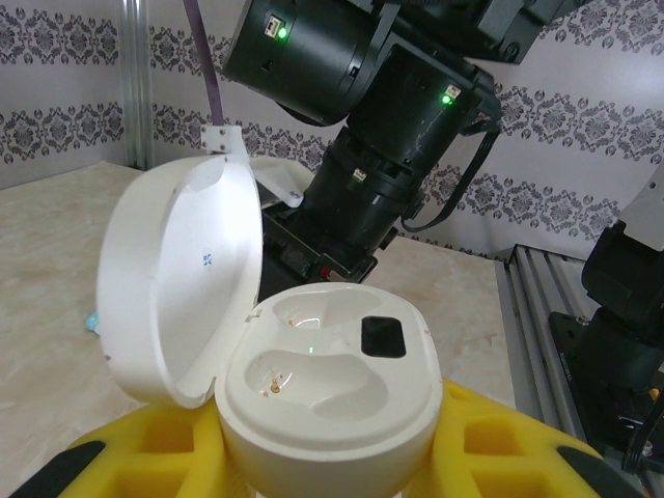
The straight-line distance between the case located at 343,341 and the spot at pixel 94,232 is 53 centimetres.
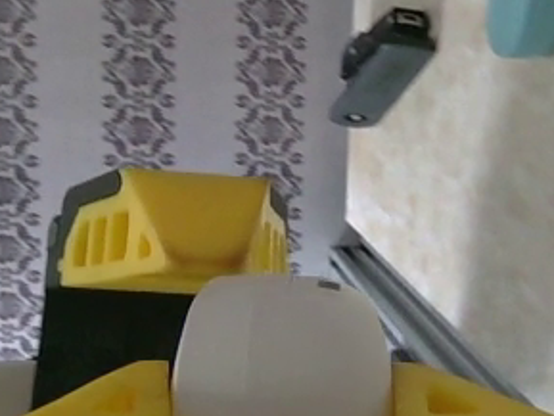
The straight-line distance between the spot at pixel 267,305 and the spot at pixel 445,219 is 44 centimetres.
